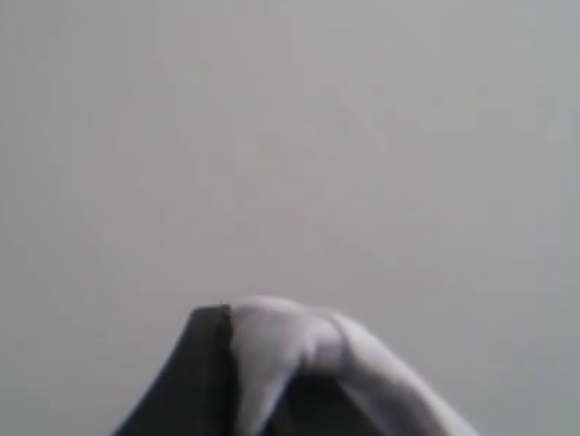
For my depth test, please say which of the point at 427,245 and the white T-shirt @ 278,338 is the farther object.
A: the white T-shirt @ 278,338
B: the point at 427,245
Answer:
B
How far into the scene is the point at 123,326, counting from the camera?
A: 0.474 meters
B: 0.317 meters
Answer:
A
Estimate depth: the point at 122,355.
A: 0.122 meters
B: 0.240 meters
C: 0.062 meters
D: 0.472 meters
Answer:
D
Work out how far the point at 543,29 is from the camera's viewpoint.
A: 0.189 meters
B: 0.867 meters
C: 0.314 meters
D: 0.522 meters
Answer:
D
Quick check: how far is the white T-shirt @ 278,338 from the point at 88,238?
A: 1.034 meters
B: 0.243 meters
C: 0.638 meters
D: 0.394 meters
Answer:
D
